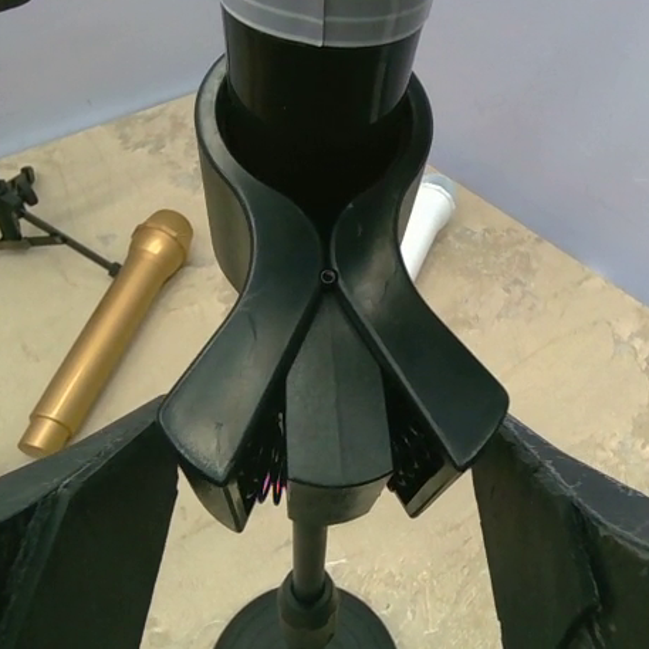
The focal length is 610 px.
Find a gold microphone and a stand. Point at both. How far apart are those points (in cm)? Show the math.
Gold microphone: pixel (161, 243), depth: about 50.8 cm
Stand: pixel (2, 200), depth: about 49.3 cm
Offset across the image: about 13.0 cm
Depth offset = 50.8 - 49.3 = 1.5 cm
Straight-line distance = sqrt(offset across the image^2 + depth offset^2) = sqrt(13.0^2 + 1.5^2) = 13.1 cm
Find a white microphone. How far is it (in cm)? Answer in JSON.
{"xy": [432, 209], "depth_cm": 57.2}
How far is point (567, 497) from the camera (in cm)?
8.8
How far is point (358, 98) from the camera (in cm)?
10.0
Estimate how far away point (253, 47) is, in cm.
9.5
